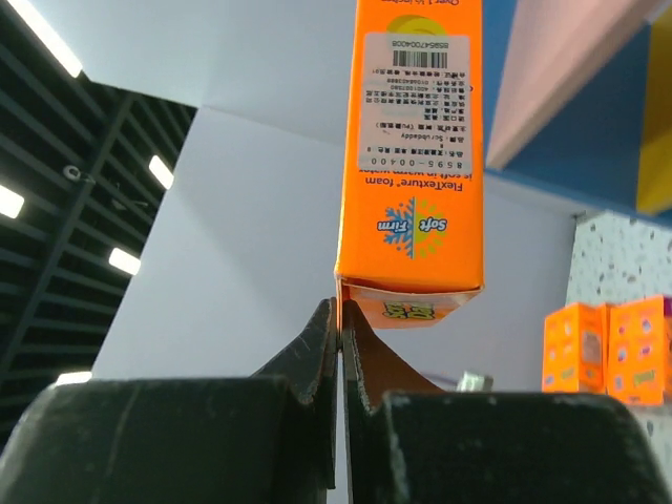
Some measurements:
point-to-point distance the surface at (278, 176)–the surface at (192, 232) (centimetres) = 22
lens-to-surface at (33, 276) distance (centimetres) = 207
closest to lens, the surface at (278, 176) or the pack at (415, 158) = pack at (415, 158)
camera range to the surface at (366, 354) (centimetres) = 9
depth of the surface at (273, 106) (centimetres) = 88
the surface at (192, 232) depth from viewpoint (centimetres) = 89
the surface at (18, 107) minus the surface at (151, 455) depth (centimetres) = 170
